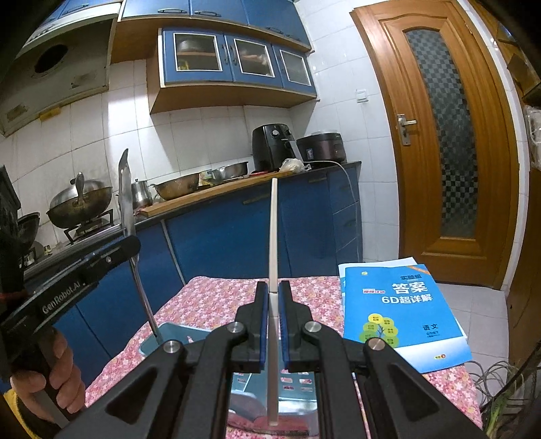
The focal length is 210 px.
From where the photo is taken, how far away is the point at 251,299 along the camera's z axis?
423mm

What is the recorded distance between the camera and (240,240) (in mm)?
768

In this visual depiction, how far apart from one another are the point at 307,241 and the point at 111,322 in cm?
91.9

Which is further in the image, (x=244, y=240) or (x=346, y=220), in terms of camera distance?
(x=346, y=220)

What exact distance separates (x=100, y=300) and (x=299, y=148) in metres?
1.33

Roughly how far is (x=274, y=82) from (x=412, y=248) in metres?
1.33

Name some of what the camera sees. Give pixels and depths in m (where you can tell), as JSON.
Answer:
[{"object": "pink floral cloth", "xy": [216, 297], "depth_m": 0.448}, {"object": "pale chopstick", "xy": [274, 236]}, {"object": "blue workbook", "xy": [402, 311], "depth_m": 0.276}]

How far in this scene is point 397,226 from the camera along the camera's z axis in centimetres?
124.2

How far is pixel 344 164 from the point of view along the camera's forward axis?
1164 millimetres

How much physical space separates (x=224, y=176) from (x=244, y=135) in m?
0.46

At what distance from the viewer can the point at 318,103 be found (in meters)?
1.31

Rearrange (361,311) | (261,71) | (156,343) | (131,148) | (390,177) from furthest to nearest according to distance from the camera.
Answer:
(390,177) → (261,71) → (131,148) → (361,311) → (156,343)

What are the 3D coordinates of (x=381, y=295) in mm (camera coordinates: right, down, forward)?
(200, 111, 326)

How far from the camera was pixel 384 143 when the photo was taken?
1099mm

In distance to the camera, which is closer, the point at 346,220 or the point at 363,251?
the point at 346,220

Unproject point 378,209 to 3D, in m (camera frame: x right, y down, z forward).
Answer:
(0.747, -0.180, 1.306)

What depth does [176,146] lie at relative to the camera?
100.5cm

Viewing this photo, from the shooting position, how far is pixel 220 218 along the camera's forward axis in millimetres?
701
